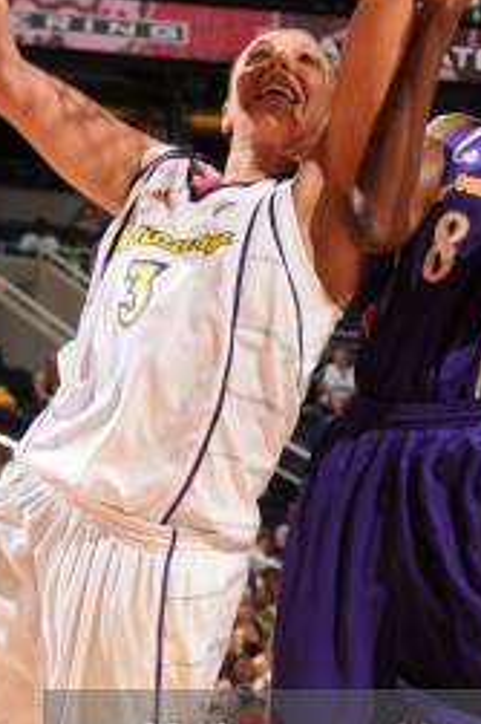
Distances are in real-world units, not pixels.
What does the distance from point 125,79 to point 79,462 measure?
1270 inches

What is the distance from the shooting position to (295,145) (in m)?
4.71

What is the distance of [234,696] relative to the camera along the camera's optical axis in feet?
40.5

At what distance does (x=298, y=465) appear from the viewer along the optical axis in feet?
83.1

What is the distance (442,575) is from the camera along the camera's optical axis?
4.51 metres

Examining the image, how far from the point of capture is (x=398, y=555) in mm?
4560

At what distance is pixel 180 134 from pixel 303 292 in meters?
31.5

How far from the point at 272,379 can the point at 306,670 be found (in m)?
0.49

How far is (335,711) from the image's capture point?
4456mm

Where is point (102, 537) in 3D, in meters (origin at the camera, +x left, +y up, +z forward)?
(0.23, -0.29, 4.44)

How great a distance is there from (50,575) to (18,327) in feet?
82.3

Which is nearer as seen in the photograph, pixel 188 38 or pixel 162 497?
pixel 162 497

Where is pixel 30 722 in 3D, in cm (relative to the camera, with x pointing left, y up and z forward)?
(36, -61, 453)

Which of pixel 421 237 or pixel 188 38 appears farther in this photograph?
pixel 188 38

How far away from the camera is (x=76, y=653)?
14.4 feet

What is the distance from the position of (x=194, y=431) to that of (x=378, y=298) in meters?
0.49

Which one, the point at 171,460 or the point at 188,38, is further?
the point at 188,38

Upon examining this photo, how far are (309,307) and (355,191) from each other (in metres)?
0.21

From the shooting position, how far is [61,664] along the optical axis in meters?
4.41

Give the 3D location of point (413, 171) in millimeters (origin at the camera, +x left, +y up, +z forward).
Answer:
(-292, 321, 4566)

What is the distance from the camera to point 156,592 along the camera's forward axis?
4.43 metres
